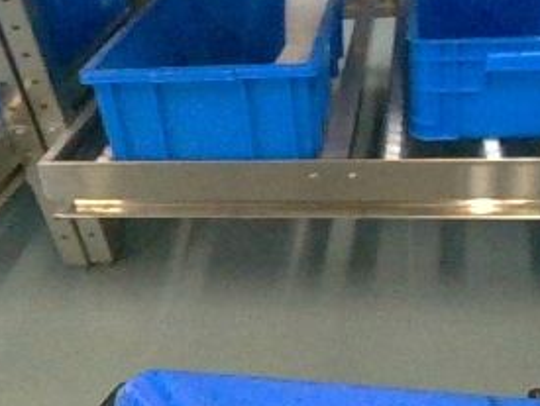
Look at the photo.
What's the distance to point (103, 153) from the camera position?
1.34 m

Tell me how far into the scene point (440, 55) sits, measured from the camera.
1.14 m

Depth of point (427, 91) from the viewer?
1.19 m

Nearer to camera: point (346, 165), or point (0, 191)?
point (346, 165)

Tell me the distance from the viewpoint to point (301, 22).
1.52 m

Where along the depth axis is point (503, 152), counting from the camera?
1.21 m

